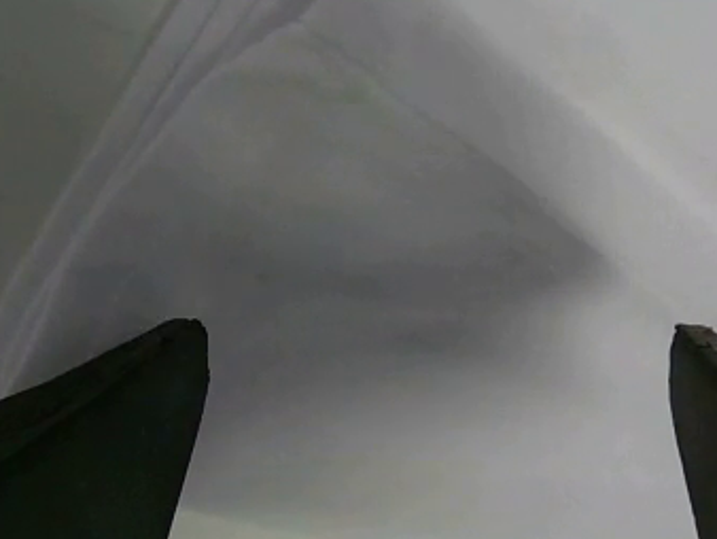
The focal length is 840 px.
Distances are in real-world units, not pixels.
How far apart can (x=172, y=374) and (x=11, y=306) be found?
0.126 ft

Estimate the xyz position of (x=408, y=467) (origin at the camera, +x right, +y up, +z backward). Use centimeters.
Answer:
(1.2, -4.8, -20.2)

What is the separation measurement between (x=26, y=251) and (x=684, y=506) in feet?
0.61

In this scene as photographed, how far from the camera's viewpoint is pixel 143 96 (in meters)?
0.14

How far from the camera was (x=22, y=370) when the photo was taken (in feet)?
0.55

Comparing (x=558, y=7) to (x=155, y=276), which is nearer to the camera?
(x=558, y=7)

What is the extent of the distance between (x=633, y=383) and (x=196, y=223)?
110 mm

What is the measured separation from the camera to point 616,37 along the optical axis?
140 millimetres

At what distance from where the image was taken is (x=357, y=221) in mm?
157

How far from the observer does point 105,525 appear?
11.6 cm

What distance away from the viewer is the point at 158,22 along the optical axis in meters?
0.13

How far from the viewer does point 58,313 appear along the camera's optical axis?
16.0 centimetres

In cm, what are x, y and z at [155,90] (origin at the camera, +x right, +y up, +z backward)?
(-3.2, 2.8, -13.6)

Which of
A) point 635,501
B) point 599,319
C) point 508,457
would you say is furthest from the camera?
point 635,501

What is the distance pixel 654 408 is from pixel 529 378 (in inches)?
1.54

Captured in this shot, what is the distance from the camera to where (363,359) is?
0.18 metres

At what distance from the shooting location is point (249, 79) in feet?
0.45

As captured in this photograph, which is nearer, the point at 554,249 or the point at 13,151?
the point at 13,151

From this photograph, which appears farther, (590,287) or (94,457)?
(590,287)

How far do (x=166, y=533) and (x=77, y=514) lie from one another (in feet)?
0.11

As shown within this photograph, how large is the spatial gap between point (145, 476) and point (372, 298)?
0.06 metres

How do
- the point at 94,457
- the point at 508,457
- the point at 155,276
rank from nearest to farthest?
the point at 94,457
the point at 155,276
the point at 508,457

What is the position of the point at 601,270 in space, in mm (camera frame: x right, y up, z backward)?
(52, 0, -173)
